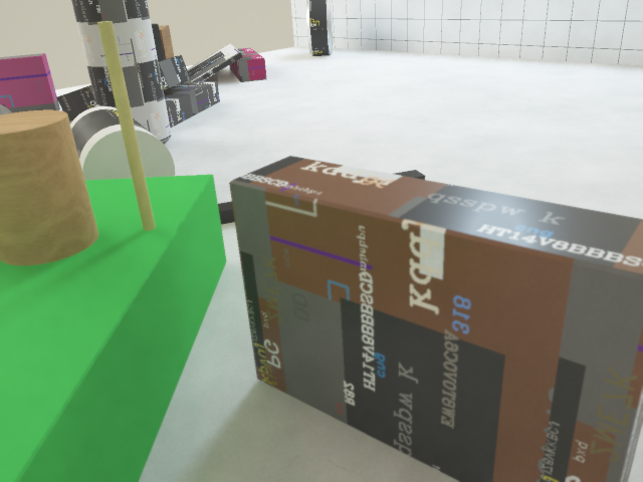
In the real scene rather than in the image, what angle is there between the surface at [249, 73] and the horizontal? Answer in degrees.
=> 90
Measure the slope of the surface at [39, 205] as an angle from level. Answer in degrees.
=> 90
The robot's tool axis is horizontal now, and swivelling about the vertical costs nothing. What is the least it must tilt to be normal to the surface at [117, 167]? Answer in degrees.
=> 0
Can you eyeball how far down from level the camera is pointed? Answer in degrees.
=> 26
